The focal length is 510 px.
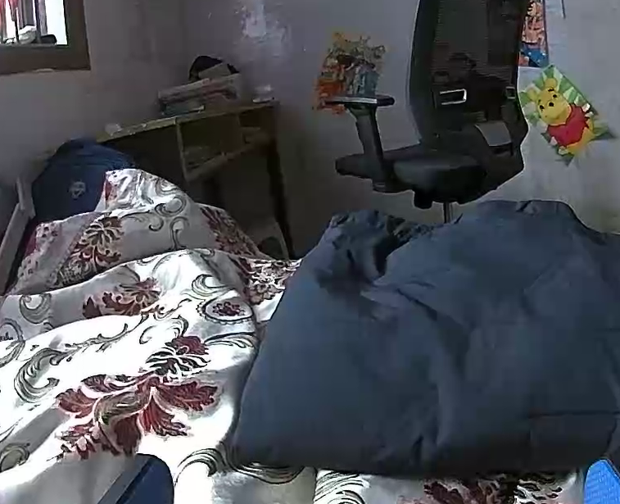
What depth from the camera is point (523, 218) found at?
428 millimetres

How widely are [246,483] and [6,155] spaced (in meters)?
1.033

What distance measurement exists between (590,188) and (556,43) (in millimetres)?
672

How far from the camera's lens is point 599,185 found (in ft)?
6.507

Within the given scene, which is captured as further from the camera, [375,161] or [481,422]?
[375,161]

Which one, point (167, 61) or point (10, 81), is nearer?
point (10, 81)

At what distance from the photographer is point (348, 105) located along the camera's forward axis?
131.9 centimetres

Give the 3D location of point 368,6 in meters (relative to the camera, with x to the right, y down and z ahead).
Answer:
(0.216, -1.038, 1.931)

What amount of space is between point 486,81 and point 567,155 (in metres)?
0.966

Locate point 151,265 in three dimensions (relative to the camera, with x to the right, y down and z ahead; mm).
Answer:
(-239, 15, 730)

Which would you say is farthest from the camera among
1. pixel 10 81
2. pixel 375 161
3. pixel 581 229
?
pixel 375 161

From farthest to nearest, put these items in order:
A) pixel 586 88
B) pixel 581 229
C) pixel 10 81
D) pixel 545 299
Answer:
1. pixel 586 88
2. pixel 10 81
3. pixel 581 229
4. pixel 545 299

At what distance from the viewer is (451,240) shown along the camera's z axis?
41.7 centimetres

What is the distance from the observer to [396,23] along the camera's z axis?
6.357 feet

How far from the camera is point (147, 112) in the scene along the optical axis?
1740mm

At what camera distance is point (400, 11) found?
6.299ft

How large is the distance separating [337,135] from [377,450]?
193.1cm

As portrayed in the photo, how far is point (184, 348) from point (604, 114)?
6.976 ft

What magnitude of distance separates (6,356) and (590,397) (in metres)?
0.556

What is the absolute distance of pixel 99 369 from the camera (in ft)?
1.458

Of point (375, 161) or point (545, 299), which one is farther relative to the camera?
point (375, 161)

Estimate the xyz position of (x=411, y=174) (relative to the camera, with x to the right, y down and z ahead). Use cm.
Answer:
(26.4, -20.9, 130.1)

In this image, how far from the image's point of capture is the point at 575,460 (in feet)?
0.956
